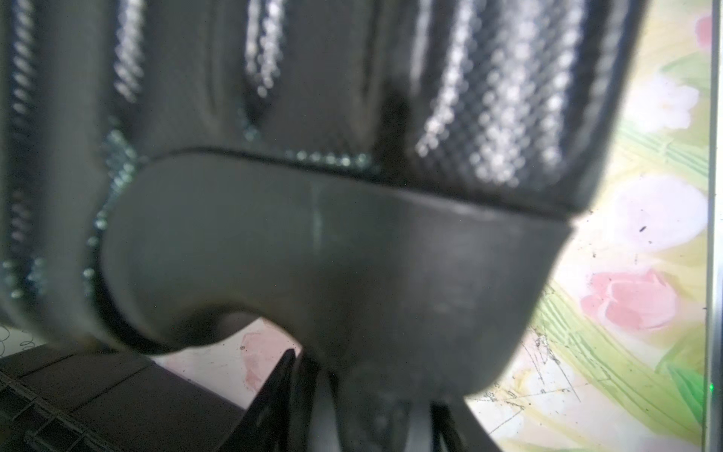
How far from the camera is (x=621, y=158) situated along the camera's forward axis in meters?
0.21

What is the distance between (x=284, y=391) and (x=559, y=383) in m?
0.27

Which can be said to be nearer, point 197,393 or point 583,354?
point 583,354

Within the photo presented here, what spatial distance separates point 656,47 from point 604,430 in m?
0.30

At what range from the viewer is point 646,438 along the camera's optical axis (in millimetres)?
216

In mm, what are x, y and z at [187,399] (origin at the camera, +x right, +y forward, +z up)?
(-186, 275, -182)

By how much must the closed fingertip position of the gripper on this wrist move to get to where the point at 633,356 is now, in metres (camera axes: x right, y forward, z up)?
(0.235, 0.120, -0.058)

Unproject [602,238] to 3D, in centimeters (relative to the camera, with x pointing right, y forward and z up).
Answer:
(21.0, 21.6, -1.4)

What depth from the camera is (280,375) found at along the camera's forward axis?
72 mm

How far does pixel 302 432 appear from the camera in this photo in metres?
0.06

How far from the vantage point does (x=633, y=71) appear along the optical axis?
0.673 feet

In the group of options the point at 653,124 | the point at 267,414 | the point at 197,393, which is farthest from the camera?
the point at 197,393

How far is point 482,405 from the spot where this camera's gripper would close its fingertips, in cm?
22.0

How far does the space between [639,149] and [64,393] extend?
543 mm

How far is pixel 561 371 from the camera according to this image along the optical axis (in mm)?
227

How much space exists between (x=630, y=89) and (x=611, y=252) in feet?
0.41

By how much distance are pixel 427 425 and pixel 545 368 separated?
0.24 meters

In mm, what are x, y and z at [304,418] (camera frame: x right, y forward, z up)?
(-14, 64, -47)

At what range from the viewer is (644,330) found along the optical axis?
21.3 centimetres

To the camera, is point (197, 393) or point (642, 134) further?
point (197, 393)

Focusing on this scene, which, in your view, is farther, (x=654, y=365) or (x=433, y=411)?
(x=654, y=365)

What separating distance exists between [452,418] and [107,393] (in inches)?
13.69

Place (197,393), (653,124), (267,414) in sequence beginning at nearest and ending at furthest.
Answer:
1. (267,414)
2. (653,124)
3. (197,393)

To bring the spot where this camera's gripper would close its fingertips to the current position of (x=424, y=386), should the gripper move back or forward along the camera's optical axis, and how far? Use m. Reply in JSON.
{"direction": "back", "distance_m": 0.046}

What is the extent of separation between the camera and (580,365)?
224 mm

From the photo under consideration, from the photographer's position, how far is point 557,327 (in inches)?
8.90

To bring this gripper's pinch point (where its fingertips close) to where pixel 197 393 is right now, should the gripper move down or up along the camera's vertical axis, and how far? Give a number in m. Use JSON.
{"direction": "down", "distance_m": 0.133}
